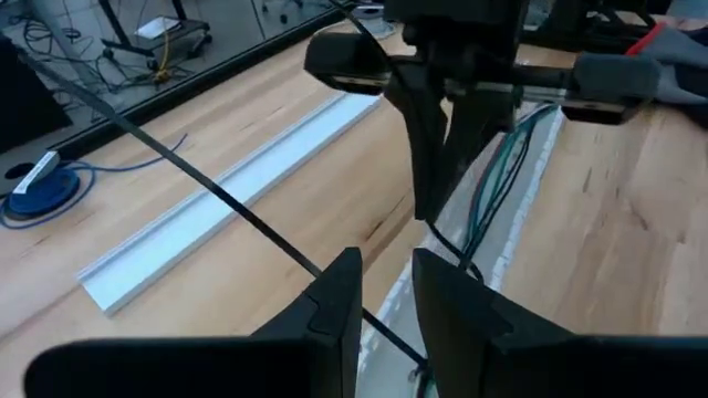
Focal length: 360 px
Along the camera's optical axis, how much farther is the spot at pixel (x=477, y=206) than the spot at pixel (x=591, y=73), in meters? Digits only.
0.137
Of the spot at pixel (x=110, y=186) and the spot at pixel (x=139, y=35), which is a longer way from the camera?
spot at pixel (x=139, y=35)
Check whether the spot at pixel (x=549, y=127) lies at a greater depth than the spot at pixel (x=496, y=282).
Yes
Can you tell how far the spot at pixel (x=41, y=119) is from the camera, in meters? Digits only.
2.070
Distance from the spot at pixel (x=496, y=282) to the spot at pixel (x=110, y=186), in meters? Digits only.
0.378
